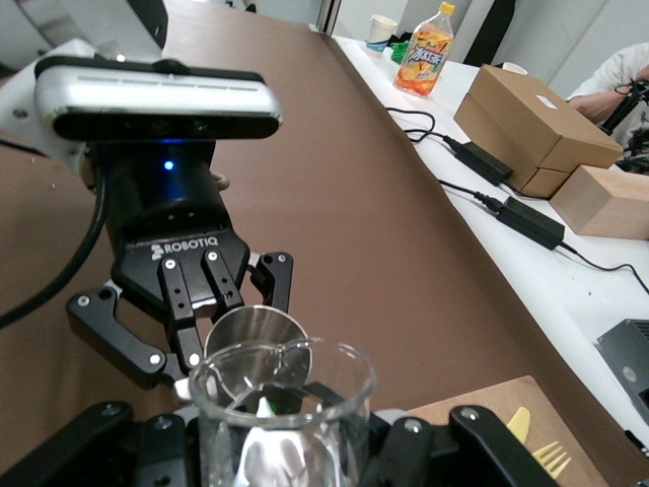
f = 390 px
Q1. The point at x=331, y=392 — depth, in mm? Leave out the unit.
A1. 141

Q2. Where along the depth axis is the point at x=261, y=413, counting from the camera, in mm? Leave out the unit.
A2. 138

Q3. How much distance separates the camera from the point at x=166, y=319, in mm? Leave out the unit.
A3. 196

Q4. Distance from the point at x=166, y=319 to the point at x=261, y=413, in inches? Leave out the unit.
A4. 3.3

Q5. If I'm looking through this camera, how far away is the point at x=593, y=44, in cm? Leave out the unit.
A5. 202.9

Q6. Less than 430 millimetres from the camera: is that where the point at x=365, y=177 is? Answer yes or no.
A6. No.

